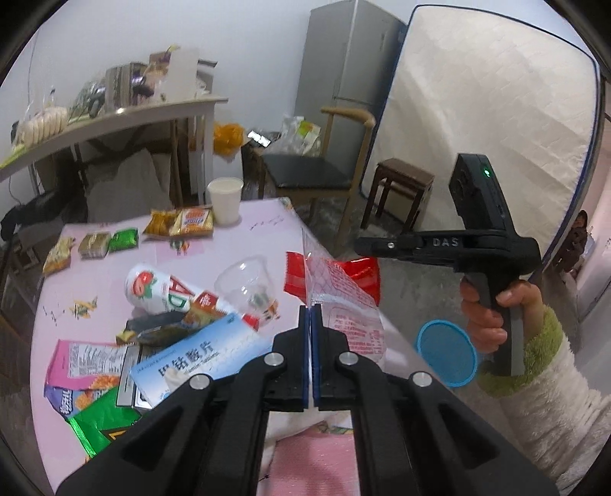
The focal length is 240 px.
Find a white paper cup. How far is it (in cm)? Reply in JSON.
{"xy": [225, 200], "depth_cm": 44.2}
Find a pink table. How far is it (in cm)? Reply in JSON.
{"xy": [260, 233], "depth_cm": 47.6}
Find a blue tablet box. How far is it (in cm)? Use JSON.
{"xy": [199, 355], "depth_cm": 18.2}
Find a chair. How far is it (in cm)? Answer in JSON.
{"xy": [306, 176], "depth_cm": 93.9}
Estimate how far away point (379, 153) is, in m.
1.619
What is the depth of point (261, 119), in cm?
178.3
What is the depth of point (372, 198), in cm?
132.2
